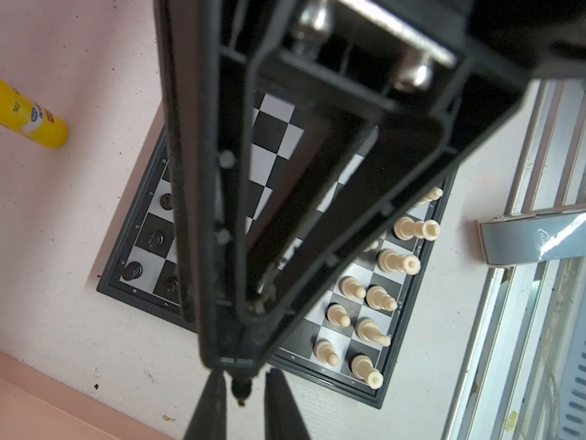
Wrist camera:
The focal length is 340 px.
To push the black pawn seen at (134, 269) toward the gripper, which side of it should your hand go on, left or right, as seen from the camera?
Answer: Left.
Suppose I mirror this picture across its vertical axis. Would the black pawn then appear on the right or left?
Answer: Right.
